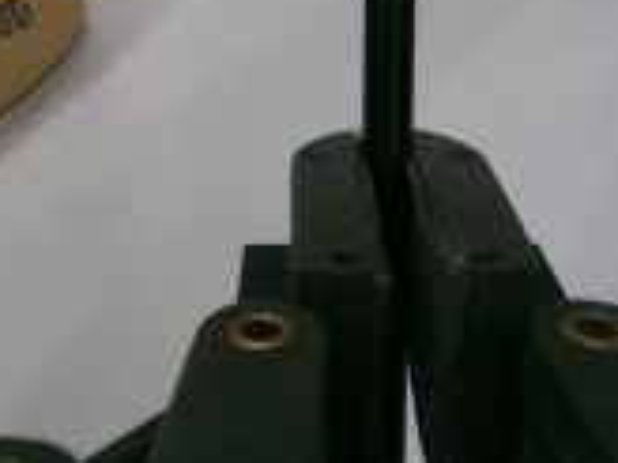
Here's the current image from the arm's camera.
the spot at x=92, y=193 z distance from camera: 23.4 cm
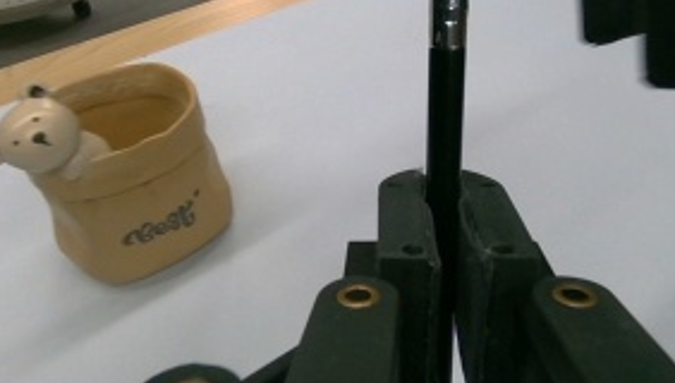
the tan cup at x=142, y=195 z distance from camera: 23.1 cm
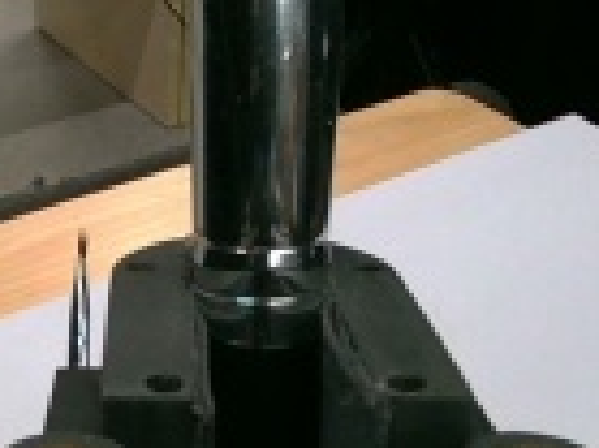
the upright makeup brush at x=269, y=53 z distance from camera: 9.0 cm
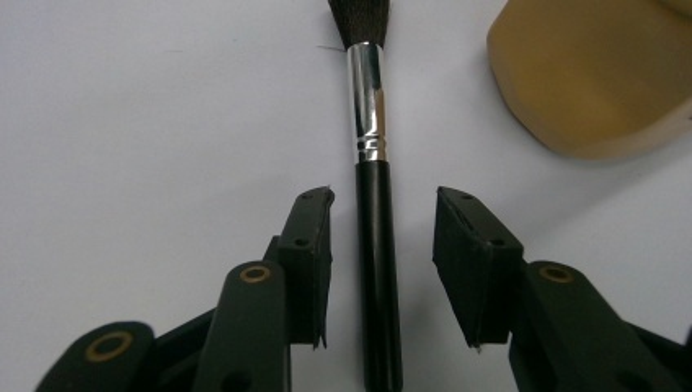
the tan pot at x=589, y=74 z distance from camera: 9.3 cm
